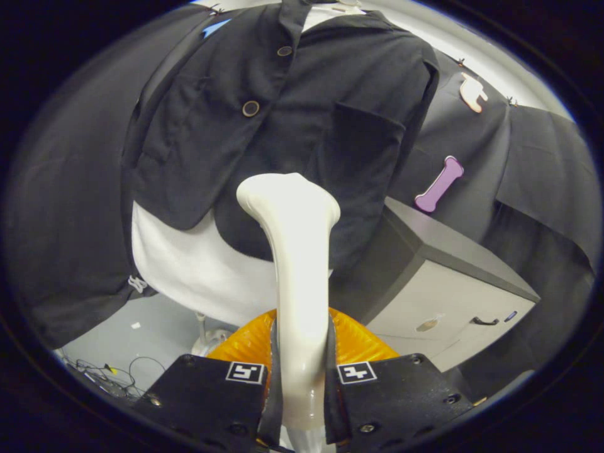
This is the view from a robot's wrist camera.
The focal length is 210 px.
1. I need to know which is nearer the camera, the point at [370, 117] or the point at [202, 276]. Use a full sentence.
Of the point at [370, 117] and the point at [202, 276], the camera is closer to the point at [370, 117].
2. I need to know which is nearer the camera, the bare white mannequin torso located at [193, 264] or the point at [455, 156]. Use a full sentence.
Of the bare white mannequin torso located at [193, 264] and the point at [455, 156], the camera is closer to the bare white mannequin torso located at [193, 264].
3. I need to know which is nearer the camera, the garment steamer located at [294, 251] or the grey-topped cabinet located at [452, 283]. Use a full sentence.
Of the garment steamer located at [294, 251] and the grey-topped cabinet located at [452, 283], the camera is closer to the garment steamer.
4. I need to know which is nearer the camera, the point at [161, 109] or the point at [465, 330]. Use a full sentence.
Of the point at [161, 109] and the point at [465, 330], the camera is closer to the point at [161, 109].
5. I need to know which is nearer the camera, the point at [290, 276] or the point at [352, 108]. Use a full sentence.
Of the point at [290, 276] and the point at [352, 108], the camera is closer to the point at [290, 276].
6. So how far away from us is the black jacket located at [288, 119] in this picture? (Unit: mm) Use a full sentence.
The range from the camera to the black jacket located at [288, 119] is 207 mm.
